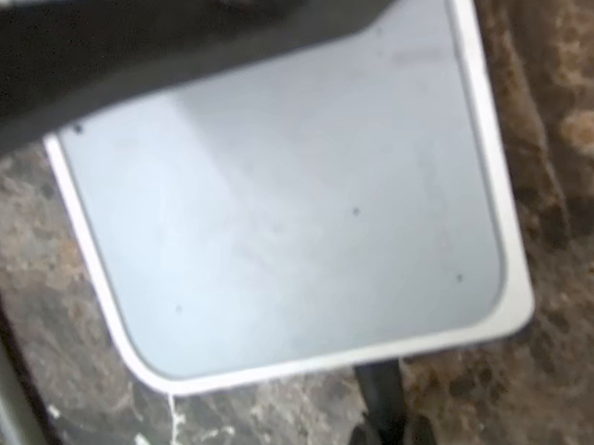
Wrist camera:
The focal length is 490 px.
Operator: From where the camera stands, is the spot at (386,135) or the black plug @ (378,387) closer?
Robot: spot at (386,135)
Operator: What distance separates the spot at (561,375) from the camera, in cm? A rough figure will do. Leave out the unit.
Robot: 9
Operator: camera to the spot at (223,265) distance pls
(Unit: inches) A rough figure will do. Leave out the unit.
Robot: 3
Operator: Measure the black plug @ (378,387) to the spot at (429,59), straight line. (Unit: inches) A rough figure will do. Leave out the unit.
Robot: 2
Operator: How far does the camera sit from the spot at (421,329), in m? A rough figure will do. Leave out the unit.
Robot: 0.08
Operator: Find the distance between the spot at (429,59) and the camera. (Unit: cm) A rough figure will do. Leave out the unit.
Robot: 6
